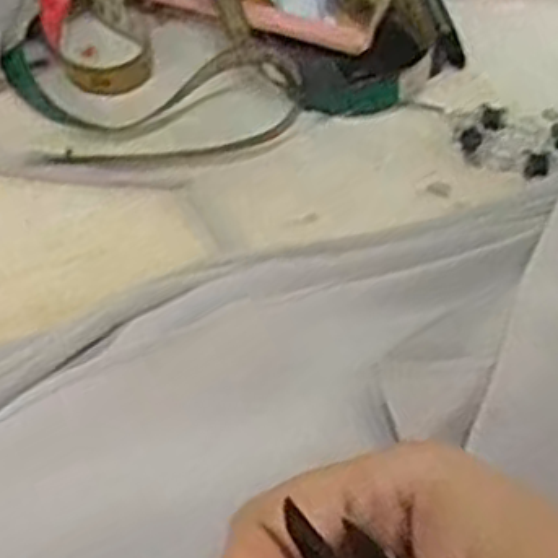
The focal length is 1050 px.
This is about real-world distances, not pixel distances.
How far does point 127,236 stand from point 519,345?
167 millimetres

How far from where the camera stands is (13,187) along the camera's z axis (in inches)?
17.51

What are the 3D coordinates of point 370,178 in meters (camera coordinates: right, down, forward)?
(0.040, -0.044, 0.467)

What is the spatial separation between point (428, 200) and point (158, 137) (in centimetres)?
12.3

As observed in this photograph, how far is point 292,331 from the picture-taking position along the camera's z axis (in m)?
0.37

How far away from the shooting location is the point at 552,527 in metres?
0.22

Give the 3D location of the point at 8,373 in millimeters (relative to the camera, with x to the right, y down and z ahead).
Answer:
(-96, 34, 373)

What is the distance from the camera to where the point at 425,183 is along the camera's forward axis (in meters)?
0.47

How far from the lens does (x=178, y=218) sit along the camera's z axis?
1.447 feet

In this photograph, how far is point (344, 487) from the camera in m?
0.23

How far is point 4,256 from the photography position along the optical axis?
0.42 metres

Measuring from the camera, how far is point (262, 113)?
1.593 feet

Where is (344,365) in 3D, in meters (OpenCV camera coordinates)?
(0.023, 0.030, 0.364)

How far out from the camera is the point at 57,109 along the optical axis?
0.47 metres

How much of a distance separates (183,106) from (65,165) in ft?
0.20

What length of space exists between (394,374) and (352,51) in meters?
0.21

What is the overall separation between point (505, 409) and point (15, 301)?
189 millimetres

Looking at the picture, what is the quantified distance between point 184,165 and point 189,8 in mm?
99
